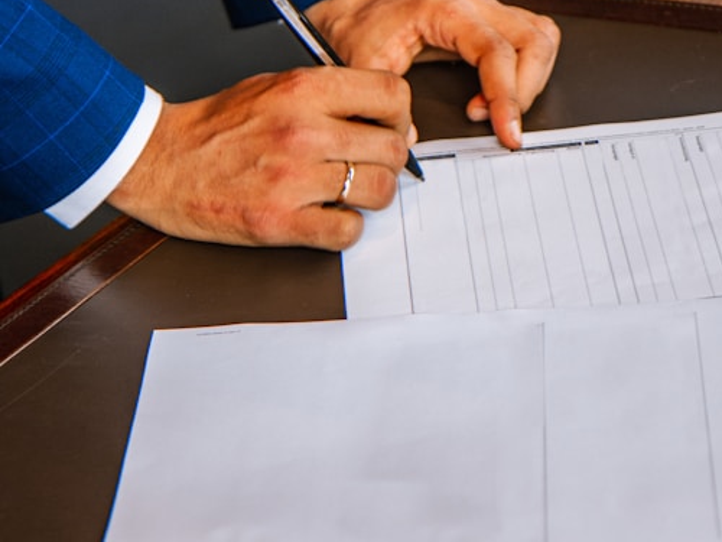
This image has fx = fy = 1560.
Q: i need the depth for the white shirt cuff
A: 74.6 cm.
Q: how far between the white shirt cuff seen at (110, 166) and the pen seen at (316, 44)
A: 11.5 cm.
